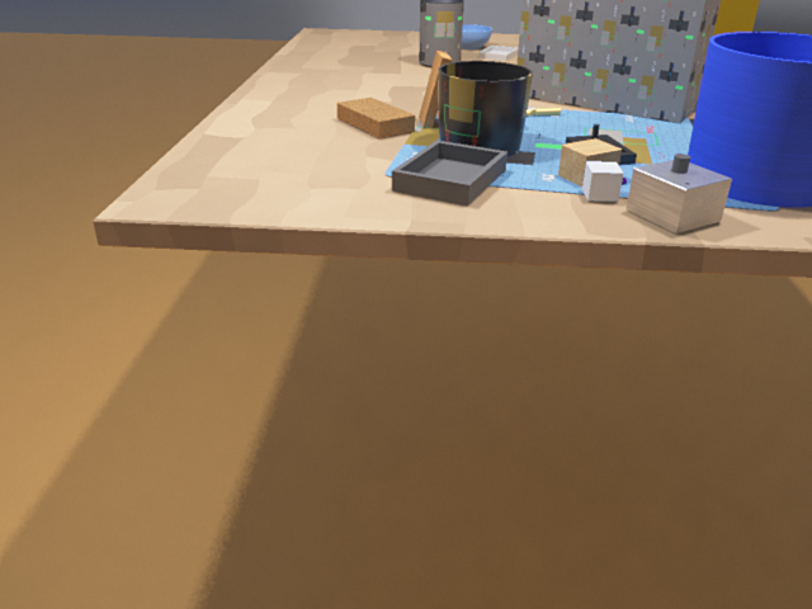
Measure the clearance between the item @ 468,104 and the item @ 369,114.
44 millimeters

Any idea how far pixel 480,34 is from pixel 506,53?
82 millimeters

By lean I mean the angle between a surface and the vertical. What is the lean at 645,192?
0°

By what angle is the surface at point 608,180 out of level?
90°

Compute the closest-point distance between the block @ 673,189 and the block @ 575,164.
65 millimeters

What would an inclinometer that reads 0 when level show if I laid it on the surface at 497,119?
86°

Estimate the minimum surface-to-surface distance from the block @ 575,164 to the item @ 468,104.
73 millimeters

